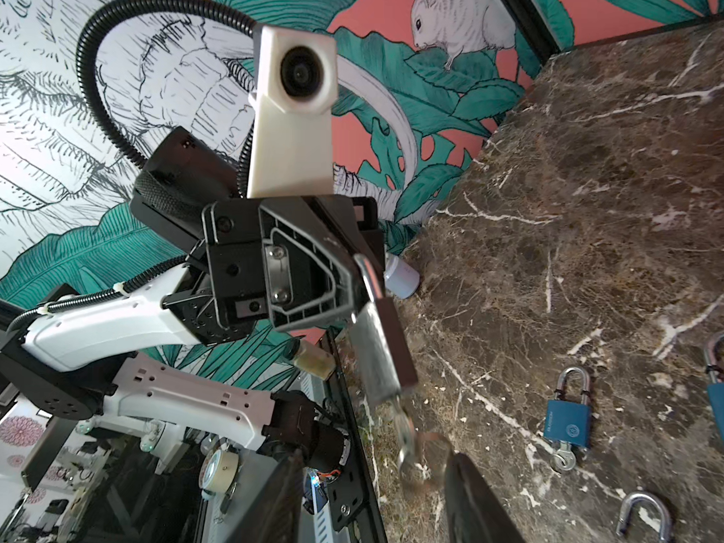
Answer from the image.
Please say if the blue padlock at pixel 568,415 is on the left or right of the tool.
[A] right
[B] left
A
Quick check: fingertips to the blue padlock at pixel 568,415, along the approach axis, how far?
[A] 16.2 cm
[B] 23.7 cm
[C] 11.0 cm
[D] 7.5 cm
A
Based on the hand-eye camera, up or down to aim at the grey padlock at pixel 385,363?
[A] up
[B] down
A
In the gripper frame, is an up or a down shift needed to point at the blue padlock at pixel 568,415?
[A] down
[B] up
A
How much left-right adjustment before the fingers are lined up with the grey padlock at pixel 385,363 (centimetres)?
right by 0.6 cm
